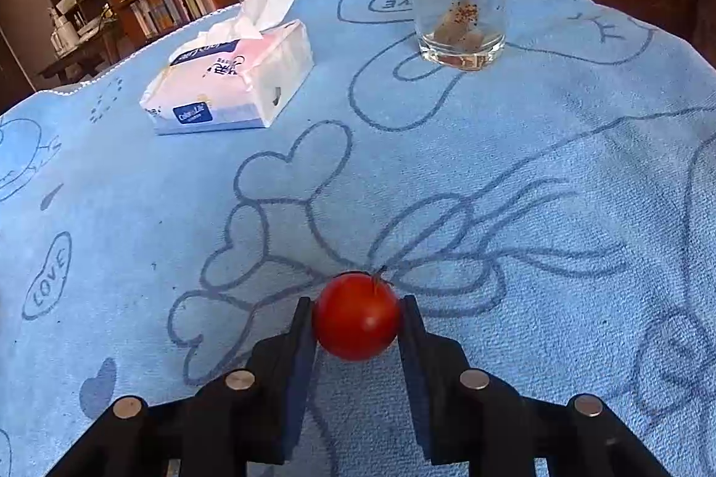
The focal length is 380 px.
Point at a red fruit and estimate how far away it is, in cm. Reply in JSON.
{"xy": [358, 312], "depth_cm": 10.8}
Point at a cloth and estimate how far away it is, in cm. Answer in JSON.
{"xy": [584, 209], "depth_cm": 15.3}
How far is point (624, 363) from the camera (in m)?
0.107
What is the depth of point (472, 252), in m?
0.158
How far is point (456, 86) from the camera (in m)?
0.232
